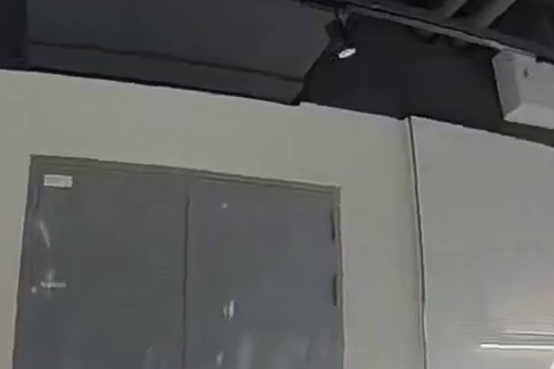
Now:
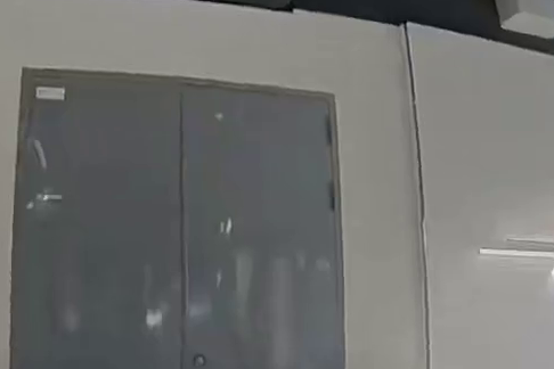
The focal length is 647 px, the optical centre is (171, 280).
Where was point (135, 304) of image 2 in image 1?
out of view
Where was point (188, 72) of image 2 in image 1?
[195, 163]
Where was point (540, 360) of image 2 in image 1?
out of view
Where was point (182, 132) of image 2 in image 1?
[188, 224]
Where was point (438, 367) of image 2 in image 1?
out of view
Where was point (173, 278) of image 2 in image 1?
out of view
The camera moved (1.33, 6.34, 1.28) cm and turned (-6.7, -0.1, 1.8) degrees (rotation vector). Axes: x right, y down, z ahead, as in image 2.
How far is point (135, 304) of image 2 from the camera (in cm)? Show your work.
In image 1: out of view, so can't triangulate
Depth: about 266.8 cm
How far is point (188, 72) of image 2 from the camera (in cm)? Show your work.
In image 1: (195, 163)
Lens distortion: too large to triangulate
Depth: about 282.7 cm
